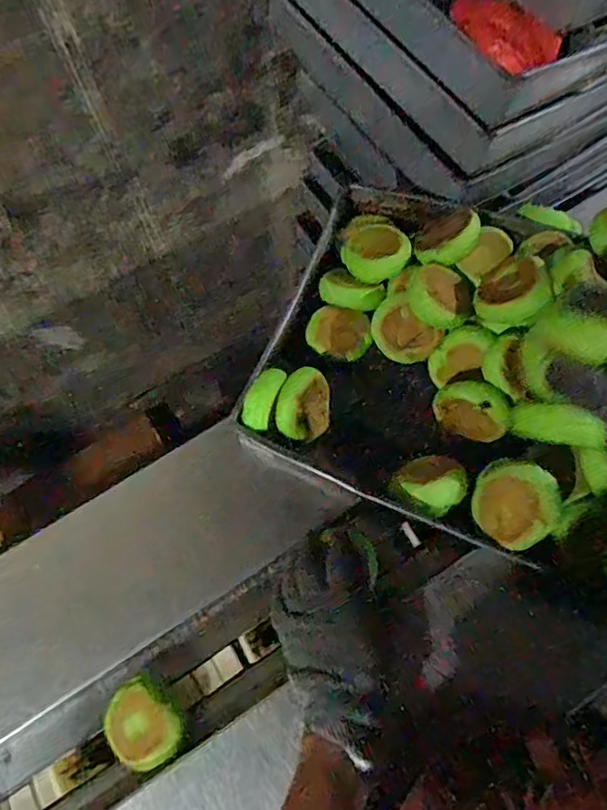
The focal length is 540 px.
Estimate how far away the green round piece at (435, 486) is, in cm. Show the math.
Edge pixels: (410, 461), (457, 505)
True size ≈ 6.7 cm
Size in the image = √((457 - 410)² + (505 - 461)²) = 64 px
Depth = focal length · true size / size in the image = 540 · 6.7 / 64 = 56.5 cm
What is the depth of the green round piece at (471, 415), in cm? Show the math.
Edge pixels: (432, 409), (510, 409)
True size ≈ 8.2 cm
Size in the image = 510 - 432 = 78 px
Depth = focal length · true size / size in the image = 540 · 8.2 / 78 = 56.8 cm
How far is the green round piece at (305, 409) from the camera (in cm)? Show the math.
Edge pixels: (304, 366), (304, 442)
True size ≈ 8.3 cm
Size in the image = 442 - 366 = 76 px
Depth = focal length · true size / size in the image = 540 · 8.3 / 76 = 59.0 cm
